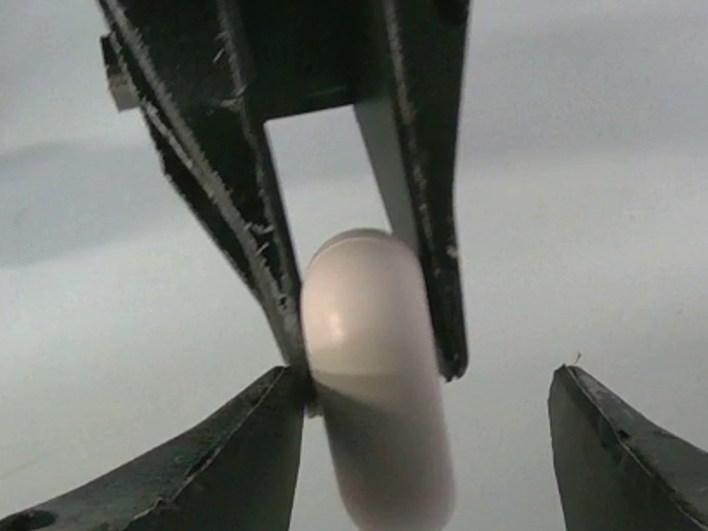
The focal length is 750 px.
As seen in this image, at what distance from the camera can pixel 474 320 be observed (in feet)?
1.632

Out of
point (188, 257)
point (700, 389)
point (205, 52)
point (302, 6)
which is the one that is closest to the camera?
point (205, 52)

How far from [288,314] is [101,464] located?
0.373m

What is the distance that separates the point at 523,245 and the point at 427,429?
390 millimetres

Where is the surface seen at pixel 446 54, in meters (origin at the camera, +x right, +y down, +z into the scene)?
(0.018, -0.040, 0.142)

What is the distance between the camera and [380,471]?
14.5 cm

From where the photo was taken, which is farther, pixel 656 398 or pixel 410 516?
pixel 656 398

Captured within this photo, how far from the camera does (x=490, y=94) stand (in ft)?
1.874

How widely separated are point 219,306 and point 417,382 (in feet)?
1.271

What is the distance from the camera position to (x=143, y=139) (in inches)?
22.64

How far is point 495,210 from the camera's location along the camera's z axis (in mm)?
530

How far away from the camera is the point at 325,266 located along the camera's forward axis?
14.4 cm

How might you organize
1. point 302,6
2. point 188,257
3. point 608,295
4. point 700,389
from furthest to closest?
point 188,257 > point 608,295 > point 700,389 > point 302,6

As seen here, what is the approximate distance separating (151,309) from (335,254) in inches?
15.61

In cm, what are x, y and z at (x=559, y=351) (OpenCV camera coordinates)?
(13.7, 5.7, 48.4)

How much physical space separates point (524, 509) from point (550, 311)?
0.434ft

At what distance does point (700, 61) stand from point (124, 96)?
1.715 ft

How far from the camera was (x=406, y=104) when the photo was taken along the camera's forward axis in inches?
5.63

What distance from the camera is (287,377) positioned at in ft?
0.450

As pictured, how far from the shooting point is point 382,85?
15.2 cm

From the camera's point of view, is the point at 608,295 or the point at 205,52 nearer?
the point at 205,52

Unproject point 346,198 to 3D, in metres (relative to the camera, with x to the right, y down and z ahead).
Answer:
(-0.004, -0.047, 0.541)

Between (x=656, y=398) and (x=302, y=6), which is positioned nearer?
(x=302, y=6)
